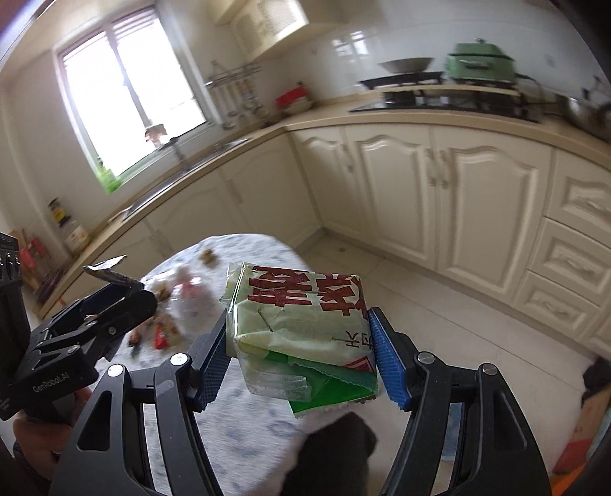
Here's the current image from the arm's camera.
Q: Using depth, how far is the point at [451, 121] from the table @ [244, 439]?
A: 772 millimetres
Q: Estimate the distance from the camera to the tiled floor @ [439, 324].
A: 794 millimetres
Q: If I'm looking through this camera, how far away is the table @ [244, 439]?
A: 164 millimetres
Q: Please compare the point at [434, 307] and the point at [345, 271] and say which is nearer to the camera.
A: the point at [434, 307]
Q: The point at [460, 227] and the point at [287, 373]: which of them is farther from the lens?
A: the point at [460, 227]
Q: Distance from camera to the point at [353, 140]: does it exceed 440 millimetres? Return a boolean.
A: true
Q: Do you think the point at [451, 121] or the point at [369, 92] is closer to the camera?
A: the point at [451, 121]
